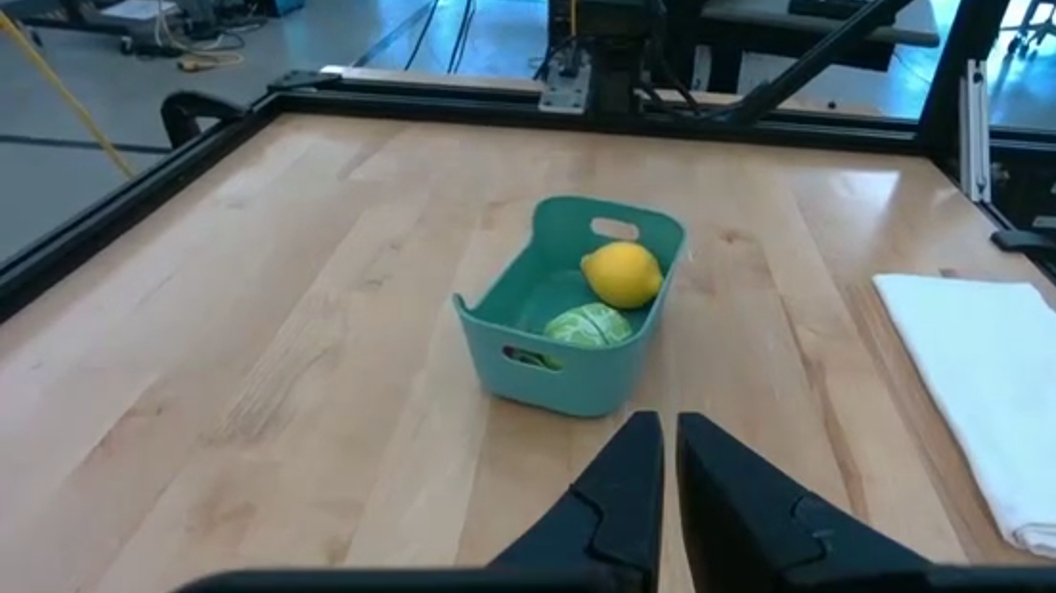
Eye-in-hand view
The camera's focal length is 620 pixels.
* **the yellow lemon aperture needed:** 4.2 centimeters
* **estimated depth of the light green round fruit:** 33.0 centimeters
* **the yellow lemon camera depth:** 38.7 centimeters
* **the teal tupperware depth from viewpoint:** 31.0 centimeters
